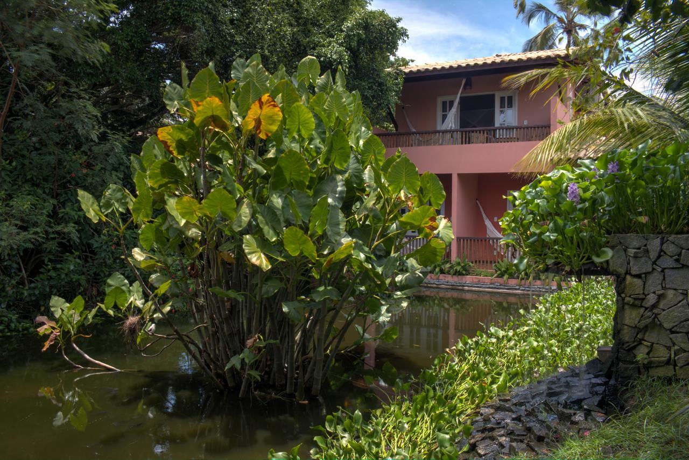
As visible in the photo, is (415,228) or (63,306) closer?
(415,228)

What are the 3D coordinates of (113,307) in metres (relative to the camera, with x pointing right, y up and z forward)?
(-4.03, -1.35, 9.53)

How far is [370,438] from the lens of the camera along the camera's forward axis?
342 centimetres

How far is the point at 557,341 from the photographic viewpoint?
19.2ft

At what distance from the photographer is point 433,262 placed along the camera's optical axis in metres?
4.73

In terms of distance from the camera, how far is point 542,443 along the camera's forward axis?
343 centimetres

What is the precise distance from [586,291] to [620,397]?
523cm

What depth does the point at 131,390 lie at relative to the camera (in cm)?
554

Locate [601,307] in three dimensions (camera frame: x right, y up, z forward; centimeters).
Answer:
(355, -107, 753)

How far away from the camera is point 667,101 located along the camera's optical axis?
6254 mm

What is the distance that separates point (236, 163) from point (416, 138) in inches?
495

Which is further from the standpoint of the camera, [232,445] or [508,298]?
[508,298]

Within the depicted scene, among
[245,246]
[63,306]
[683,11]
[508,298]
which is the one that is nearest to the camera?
[683,11]

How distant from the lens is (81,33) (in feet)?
26.7

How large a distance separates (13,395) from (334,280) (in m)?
3.39

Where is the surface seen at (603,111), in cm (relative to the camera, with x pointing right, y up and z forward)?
(329, 151, 693)

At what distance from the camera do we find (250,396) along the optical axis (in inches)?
203

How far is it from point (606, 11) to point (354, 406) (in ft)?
12.4

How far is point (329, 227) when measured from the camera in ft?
14.1

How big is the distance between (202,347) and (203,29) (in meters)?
7.92

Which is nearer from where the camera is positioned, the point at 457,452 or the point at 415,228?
the point at 457,452

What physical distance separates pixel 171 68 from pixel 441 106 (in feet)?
29.9

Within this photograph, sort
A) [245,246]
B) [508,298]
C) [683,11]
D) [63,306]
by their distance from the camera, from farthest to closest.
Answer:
[508,298]
[63,306]
[245,246]
[683,11]
